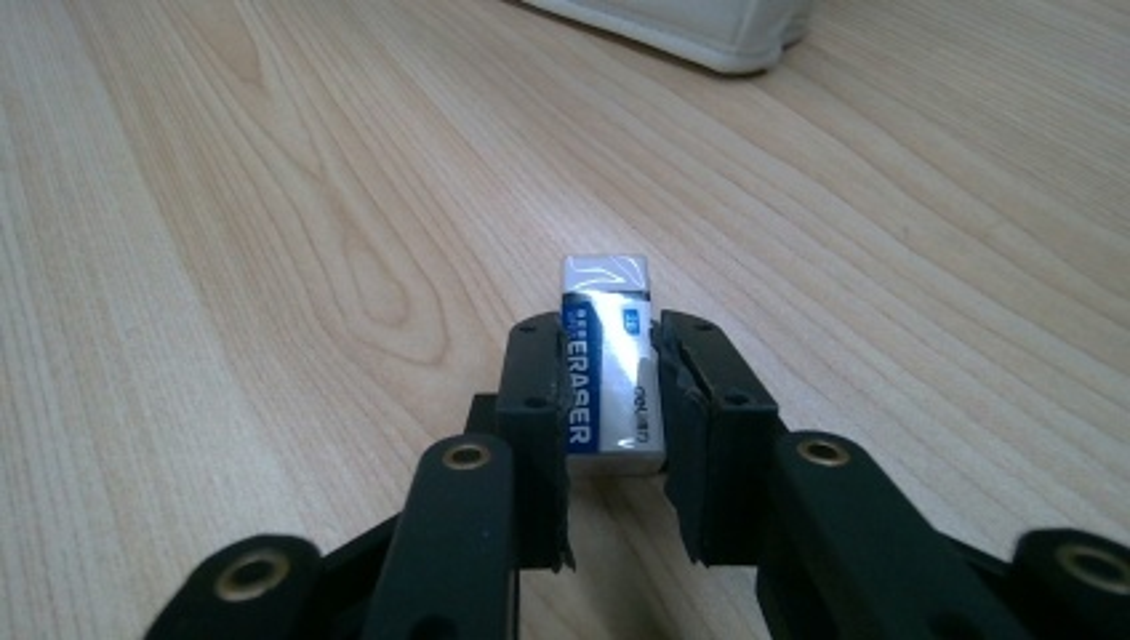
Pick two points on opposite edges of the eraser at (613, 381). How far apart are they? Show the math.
Physical size ≈ 3.6 cm
Edges: (610, 256), (616, 472)
Size in pixels = √((616 - 610)² + (472 - 256)²) = 216 px
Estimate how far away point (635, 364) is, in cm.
9.1
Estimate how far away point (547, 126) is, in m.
0.16
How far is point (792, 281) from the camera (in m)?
0.13
